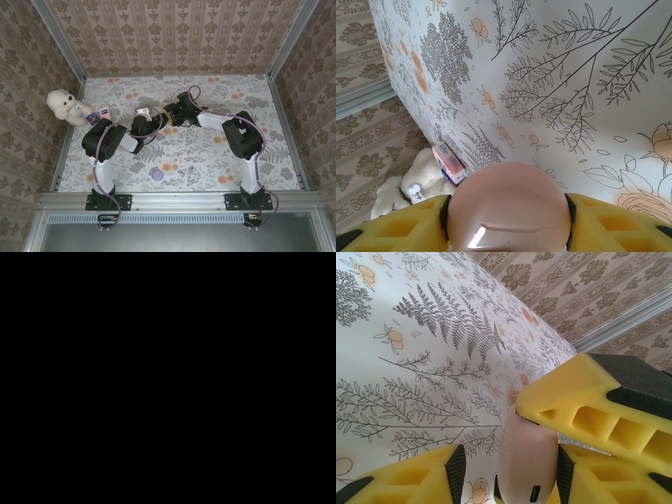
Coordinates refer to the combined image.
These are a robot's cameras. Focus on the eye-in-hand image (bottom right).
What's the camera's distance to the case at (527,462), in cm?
7.9
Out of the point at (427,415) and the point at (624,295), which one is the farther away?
point at (624,295)
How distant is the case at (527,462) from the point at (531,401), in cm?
2.3
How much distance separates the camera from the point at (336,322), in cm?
12.6
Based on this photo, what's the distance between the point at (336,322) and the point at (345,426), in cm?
6.7
